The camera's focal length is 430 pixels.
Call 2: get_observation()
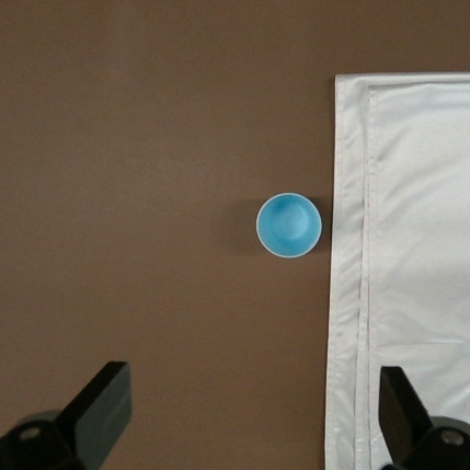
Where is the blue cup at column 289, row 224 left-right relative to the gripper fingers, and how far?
1.9cm right

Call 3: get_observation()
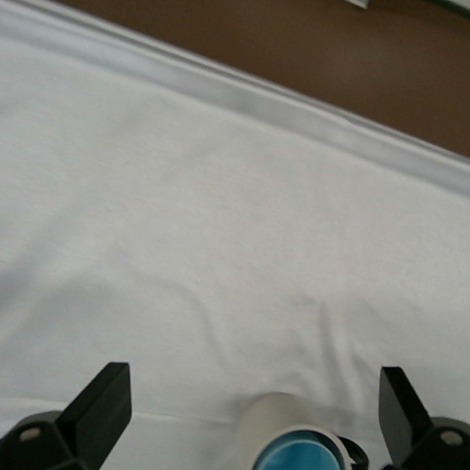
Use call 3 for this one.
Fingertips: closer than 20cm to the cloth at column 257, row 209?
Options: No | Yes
No

